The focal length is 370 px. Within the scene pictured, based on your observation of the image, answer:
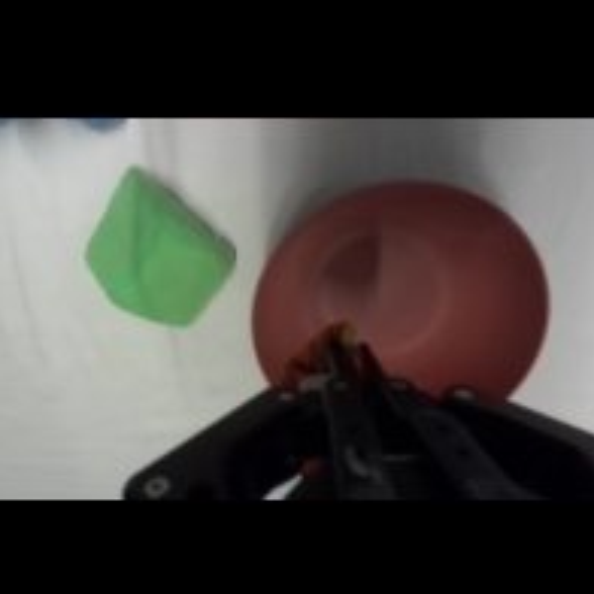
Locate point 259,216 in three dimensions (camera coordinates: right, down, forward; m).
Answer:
(-0.028, -0.058, 0.269)

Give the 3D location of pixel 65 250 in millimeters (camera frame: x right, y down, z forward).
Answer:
(-184, -37, 288)

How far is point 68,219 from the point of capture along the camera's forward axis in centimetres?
28.0

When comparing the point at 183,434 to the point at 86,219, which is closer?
the point at 86,219

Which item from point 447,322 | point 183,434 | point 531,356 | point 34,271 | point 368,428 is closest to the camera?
point 368,428

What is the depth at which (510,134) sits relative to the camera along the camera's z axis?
9.55 inches

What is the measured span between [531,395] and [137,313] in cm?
30.9

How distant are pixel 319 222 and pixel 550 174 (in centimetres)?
15.7

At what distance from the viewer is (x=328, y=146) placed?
252mm

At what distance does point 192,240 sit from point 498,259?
191mm

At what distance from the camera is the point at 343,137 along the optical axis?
9.84 inches

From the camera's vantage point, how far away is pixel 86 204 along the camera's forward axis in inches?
10.85

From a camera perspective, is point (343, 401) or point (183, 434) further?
point (183, 434)

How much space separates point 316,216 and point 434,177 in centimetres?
9.9

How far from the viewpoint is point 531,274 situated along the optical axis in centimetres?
21.1

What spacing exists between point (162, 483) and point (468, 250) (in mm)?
226

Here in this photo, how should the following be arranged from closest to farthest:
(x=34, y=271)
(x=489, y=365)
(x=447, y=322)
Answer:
(x=489, y=365) < (x=447, y=322) < (x=34, y=271)

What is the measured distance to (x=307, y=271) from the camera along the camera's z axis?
0.262 metres

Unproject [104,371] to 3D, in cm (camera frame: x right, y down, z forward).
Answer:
(-17.2, 6.6, 31.9)

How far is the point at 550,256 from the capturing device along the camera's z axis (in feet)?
0.861

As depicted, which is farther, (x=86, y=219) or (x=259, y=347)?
(x=86, y=219)

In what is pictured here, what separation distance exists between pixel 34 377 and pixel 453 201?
14.57 inches

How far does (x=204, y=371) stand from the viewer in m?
0.311
